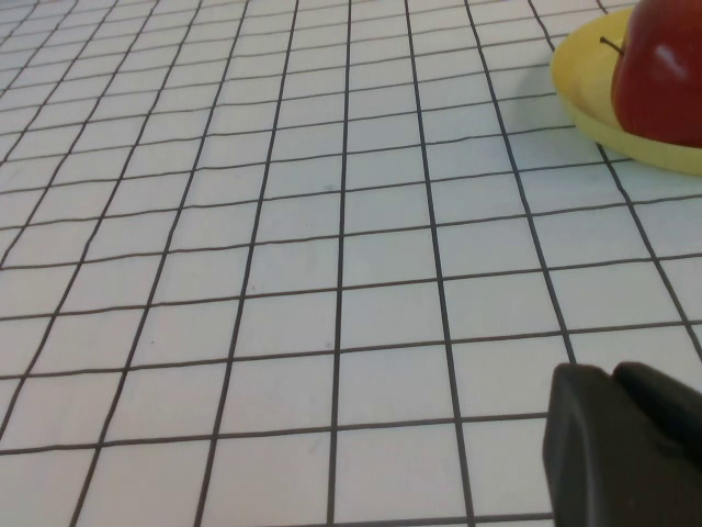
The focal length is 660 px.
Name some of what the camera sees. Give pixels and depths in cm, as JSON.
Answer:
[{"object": "yellow plate", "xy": [592, 99], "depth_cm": 40.8}, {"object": "apple", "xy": [664, 66], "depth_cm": 33.0}]

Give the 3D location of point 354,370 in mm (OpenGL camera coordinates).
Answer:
(3, -40, -286)

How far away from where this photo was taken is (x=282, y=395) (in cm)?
28.2

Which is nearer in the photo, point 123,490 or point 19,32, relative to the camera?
point 123,490

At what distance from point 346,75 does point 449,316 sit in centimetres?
25.4

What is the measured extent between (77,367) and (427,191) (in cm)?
20.1

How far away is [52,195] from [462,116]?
26.3cm

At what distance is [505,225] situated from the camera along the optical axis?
340 millimetres

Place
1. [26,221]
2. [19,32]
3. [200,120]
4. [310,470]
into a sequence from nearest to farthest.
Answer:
[310,470]
[26,221]
[200,120]
[19,32]

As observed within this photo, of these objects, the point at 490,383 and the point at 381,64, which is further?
the point at 381,64

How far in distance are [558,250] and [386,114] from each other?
0.17 m

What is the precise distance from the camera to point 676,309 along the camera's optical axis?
285 millimetres

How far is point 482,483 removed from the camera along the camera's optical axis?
0.789 ft

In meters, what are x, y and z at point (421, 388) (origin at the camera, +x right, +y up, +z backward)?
(0.031, -0.045, -0.274)

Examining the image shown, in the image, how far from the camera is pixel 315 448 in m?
0.26

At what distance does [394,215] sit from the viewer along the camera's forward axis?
360 mm

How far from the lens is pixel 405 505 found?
0.24 m

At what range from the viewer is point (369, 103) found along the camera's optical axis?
0.45m
